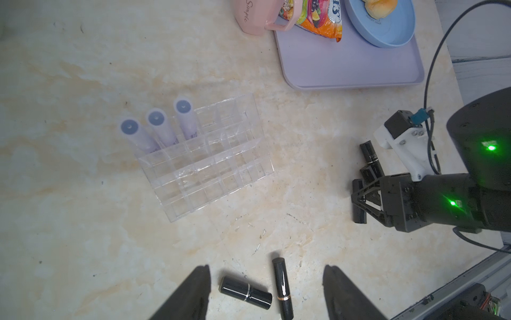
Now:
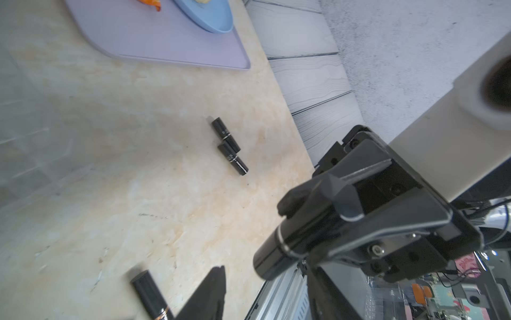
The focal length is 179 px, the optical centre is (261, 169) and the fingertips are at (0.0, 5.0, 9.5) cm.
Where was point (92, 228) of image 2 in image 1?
[261, 213]
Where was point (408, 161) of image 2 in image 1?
out of view
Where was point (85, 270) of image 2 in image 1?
[252, 239]
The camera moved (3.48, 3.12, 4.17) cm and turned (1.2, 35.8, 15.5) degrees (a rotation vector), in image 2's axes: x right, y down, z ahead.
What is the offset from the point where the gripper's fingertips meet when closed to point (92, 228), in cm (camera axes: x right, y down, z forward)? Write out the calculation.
Same point in image 1: (261, 213)
Lens distortion: small
With the camera's turn undone = (261, 213) rotated by (-1.2, -35.8, -15.5) degrees = (150, 242)
Shift in x = 150 − 92 = 58 px
Pixels from centre = 150 − 261 = -111 px
Depth = (focal length × move right − pixels from centre × move ahead) ÷ shift = (179 × 3.48 − (-111) × 4.17) ÷ 58 = (622.92 − (-462.87)) ÷ 58 = 1085.79 ÷ 58 = 18.7 cm
Right of the camera ≈ -17.7 cm
Down from the camera ≈ 5.8 cm
From the fingertips = (right, down, depth) − fingertips = (-17.7, 5.8, 18.7) − (0.0, 5.0, 9.5) = (-17.7, 0.8, 9.2) cm
Would the fingertips close on that exact spot? no
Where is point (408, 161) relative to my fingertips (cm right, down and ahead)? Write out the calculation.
Same point in image 1: out of view, so can't triangulate
Depth by eye ≈ 12.1 cm
Right of the camera = (x − centre x) × depth ÷ focal length = (408 − 261) × 12.1 ÷ 179 = 9.9 cm
Down from the camera = (y − centre y) × depth ÷ focal length = (161 − 169) × 12.1 ÷ 179 = -0.5 cm
From the fingertips = (right, down, depth) − fingertips = (9.9, -0.5, 12.1) − (0.0, 5.0, 9.5) = (9.9, -5.5, 2.6) cm
Would the fingertips close on that exact spot? no
